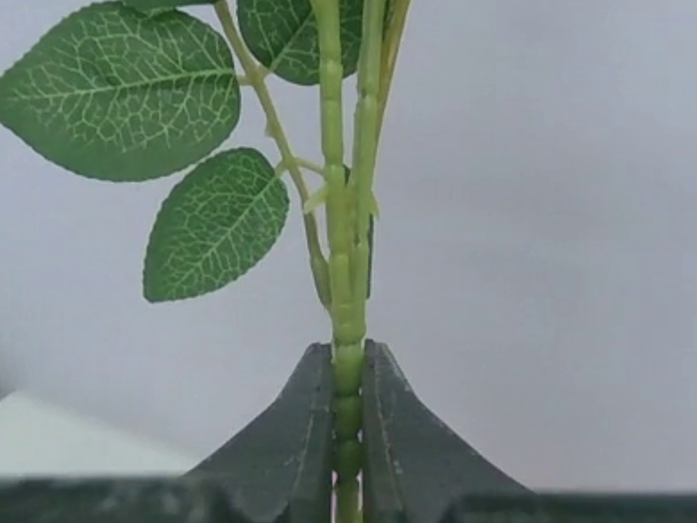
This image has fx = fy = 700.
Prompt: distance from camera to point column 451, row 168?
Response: 18.8 inches

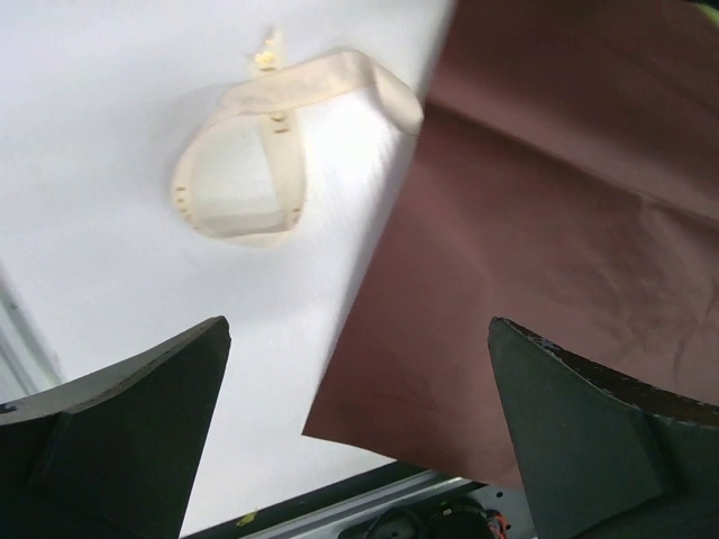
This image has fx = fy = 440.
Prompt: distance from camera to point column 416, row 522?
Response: 15.2 inches

